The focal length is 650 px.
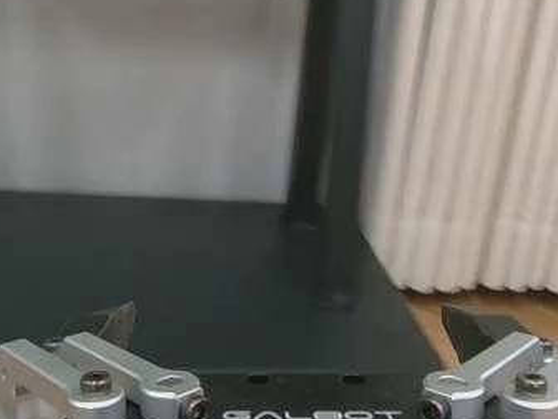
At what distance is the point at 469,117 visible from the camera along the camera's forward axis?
0.817m

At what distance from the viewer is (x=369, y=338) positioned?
0.661m

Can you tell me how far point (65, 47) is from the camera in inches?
34.51

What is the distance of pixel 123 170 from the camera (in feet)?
3.125

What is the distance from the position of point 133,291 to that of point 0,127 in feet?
1.265

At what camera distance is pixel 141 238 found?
814 mm

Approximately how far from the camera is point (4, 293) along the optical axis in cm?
66.0

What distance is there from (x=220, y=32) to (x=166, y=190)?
0.832 feet

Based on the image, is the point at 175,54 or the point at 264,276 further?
the point at 175,54

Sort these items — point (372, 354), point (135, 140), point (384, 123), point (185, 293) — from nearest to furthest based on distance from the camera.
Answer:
point (372, 354) < point (185, 293) < point (384, 123) < point (135, 140)

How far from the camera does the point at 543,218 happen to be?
0.887 m

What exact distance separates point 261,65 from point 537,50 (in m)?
0.364

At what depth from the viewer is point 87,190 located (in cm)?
96.9

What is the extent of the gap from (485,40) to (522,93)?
92 mm

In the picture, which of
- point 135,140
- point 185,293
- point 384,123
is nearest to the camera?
point 185,293

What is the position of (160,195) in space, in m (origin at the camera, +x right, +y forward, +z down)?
(-0.182, 0.988, -0.022)

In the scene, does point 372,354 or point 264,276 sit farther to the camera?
point 264,276

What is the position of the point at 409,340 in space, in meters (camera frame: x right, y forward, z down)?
(0.130, 0.666, 0.130)

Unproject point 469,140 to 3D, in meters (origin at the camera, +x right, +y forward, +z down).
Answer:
(0.241, 0.829, -0.088)

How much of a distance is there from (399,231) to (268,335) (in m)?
0.294

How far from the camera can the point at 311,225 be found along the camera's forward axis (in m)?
0.891

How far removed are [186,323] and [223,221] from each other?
0.254 meters
